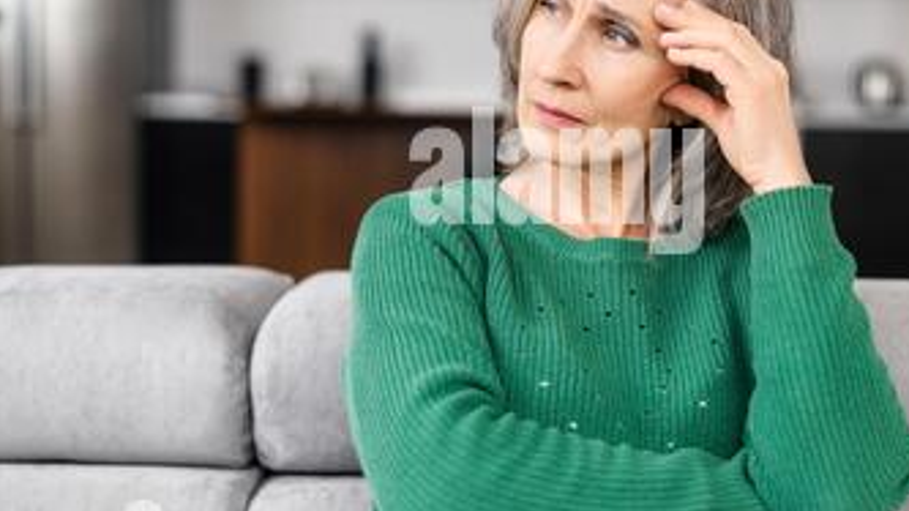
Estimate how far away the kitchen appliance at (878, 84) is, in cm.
492.2
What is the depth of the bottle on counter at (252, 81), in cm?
503.1
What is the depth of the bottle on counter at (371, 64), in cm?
507.0
